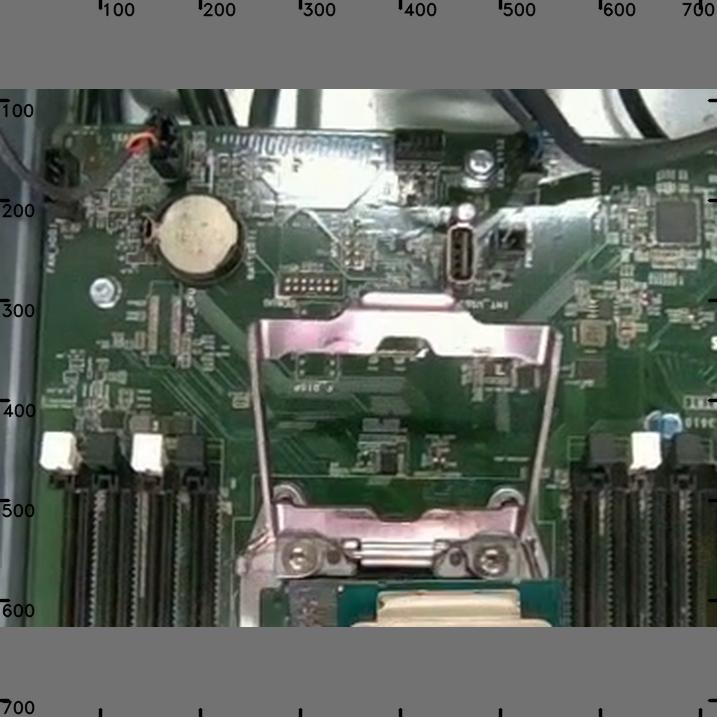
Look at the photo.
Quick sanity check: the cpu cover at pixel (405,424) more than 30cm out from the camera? nope
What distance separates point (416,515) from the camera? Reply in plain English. The z-distance from the camera to point (416,515) is 19.3cm.
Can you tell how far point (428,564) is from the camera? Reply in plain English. Relative to the camera, point (428,564) sits at a depth of 17.8cm.
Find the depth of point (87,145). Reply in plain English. From the viewpoint of this photo, point (87,145) is 20.6cm away.
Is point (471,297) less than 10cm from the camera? nope
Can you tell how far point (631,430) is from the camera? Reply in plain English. Point (631,430) lies at roughly 19.4cm from the camera.
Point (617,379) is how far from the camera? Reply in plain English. Seen from the camera, point (617,379) lies at a depth of 19.6cm.
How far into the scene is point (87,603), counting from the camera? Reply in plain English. In camera coordinates, point (87,603) has a depth of 19.0cm.
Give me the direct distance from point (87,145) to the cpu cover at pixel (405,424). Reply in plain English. The estimated distance from the cpu cover at pixel (405,424) to point (87,145) is 10.8cm.
